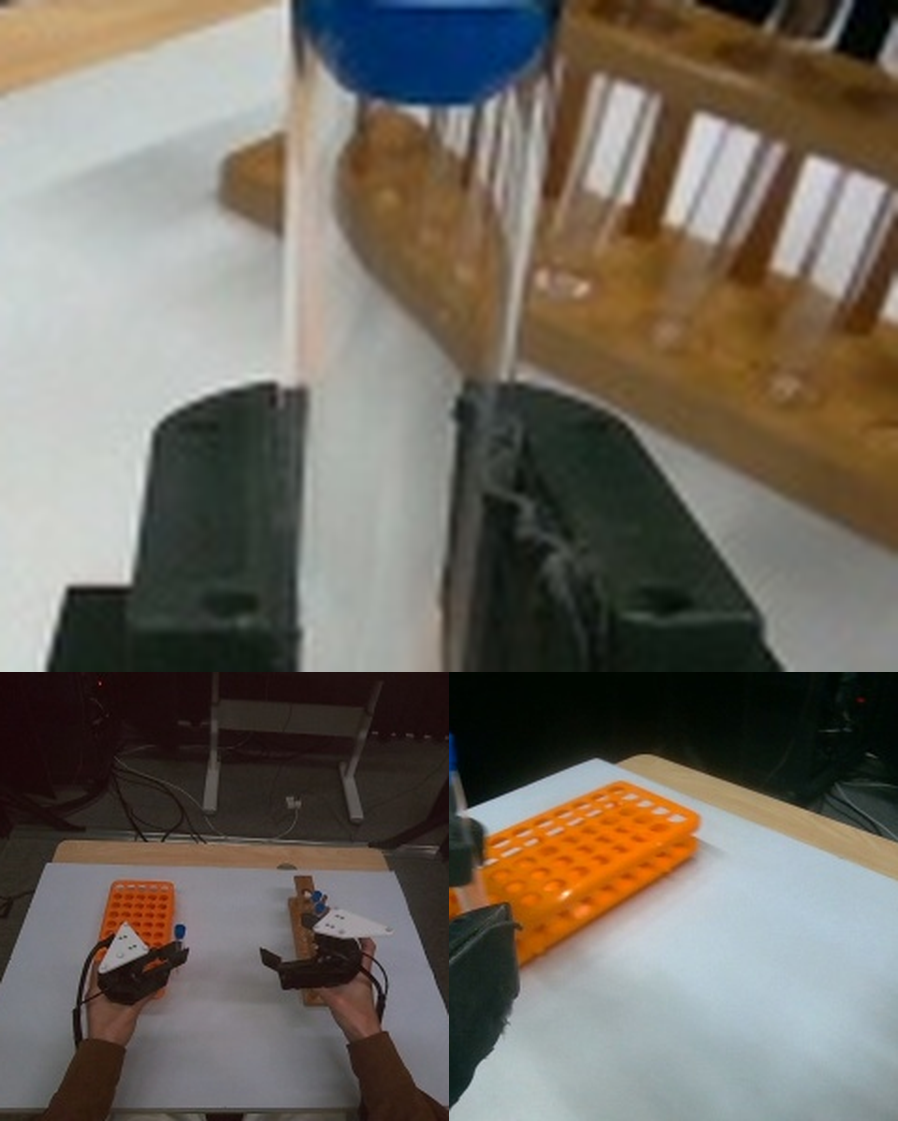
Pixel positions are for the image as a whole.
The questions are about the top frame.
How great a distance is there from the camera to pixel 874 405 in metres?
0.35

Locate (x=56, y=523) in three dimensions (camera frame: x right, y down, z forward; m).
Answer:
(-0.082, 0.039, 0.290)

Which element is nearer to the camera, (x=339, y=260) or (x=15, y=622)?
(x=339, y=260)

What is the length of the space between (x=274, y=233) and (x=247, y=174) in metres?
0.02

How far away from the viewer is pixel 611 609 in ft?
0.25

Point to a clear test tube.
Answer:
(386, 491)

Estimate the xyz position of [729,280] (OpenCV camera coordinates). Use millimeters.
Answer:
(71, -14, 389)

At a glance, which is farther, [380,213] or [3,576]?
[3,576]

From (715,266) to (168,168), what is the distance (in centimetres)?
16.0

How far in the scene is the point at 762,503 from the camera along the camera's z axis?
0.34 m

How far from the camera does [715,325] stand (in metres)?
0.37

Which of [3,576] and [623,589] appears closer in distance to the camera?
[623,589]

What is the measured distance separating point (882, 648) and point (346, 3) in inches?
10.42

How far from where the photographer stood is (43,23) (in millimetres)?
553

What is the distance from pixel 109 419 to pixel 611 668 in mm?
262

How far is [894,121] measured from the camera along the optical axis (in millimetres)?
306

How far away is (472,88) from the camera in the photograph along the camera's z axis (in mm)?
67

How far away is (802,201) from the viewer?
1.514ft
